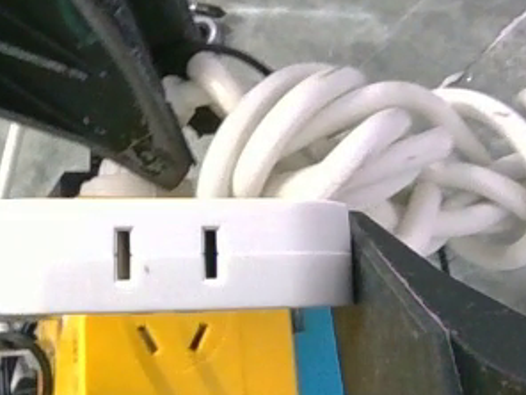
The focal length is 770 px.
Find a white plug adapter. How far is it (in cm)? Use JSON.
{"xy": [86, 255], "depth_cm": 11.0}
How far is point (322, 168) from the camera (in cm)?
17.5
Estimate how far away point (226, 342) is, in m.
0.20
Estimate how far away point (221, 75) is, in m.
0.20
